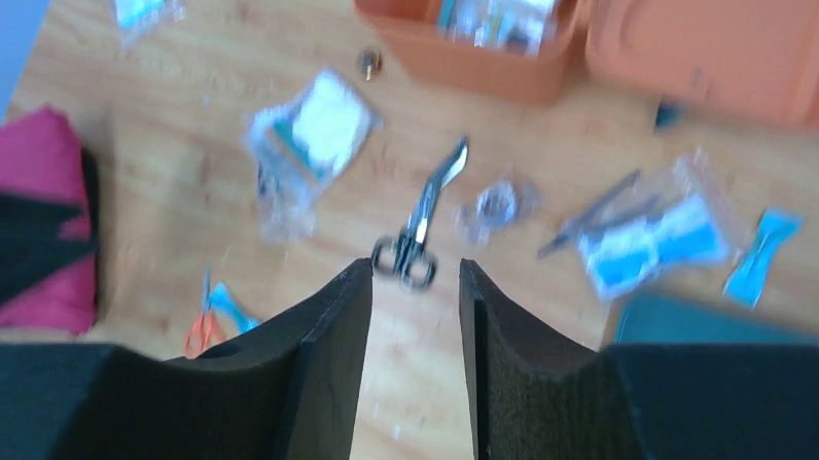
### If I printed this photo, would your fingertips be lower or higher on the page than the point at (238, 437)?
The fingertips are higher in the photo.

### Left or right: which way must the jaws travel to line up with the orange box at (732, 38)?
The answer is right.

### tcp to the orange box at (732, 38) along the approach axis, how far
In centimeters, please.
Approximately 19.1 cm.

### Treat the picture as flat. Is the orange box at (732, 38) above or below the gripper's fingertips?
The orange box at (732, 38) appears above the gripper's fingertips in the picture.

